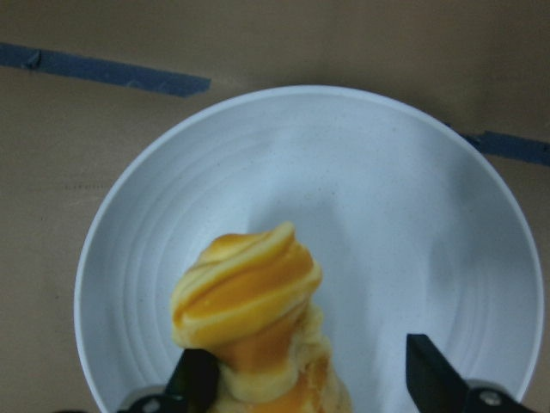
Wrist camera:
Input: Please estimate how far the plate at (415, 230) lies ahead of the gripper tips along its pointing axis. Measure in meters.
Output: 0.033
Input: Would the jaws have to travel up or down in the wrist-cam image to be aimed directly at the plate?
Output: up
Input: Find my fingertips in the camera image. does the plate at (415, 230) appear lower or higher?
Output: higher
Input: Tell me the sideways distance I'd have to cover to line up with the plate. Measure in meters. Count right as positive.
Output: +0.053
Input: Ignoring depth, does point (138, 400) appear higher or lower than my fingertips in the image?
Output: lower
